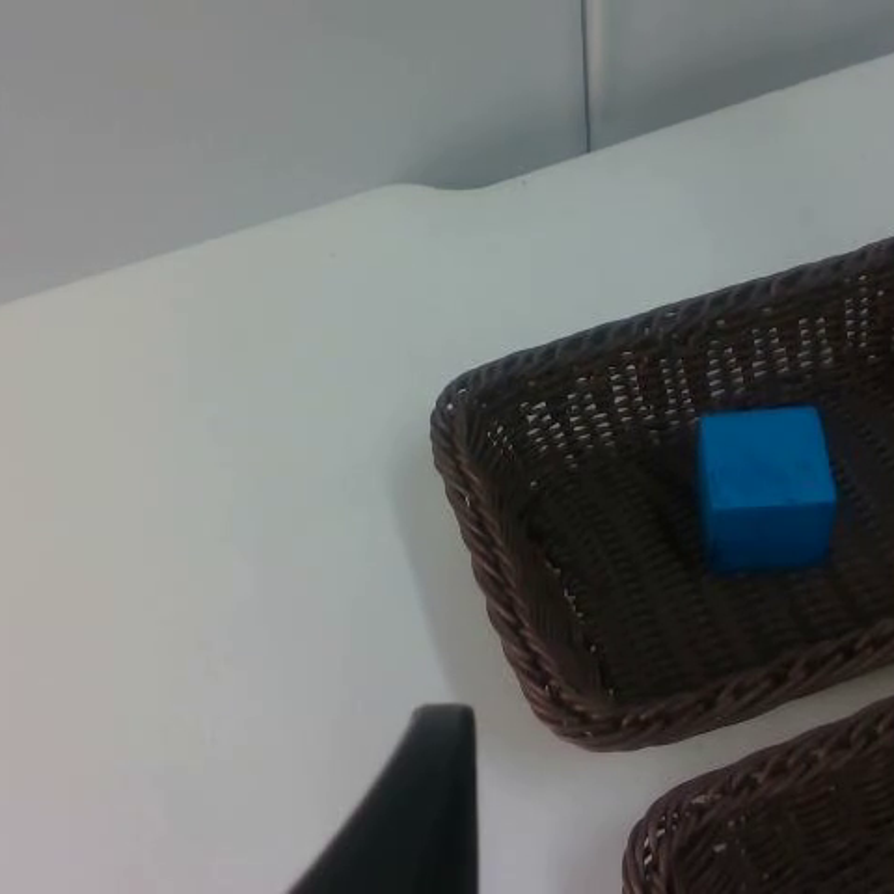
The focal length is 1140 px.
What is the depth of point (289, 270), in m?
0.663
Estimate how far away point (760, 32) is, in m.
0.721
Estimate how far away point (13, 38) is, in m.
0.555
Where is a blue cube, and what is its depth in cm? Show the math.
Location: (768, 492)
Endpoints: (759, 409), (774, 569)
Size in the image = √((774 − 759)² + (569 − 409)²) = 161 px
True size ≈ 7.0 cm
Distance = focal length × true size ÷ size in the image = 1140 × 7.0 ÷ 161 = 49.6 cm
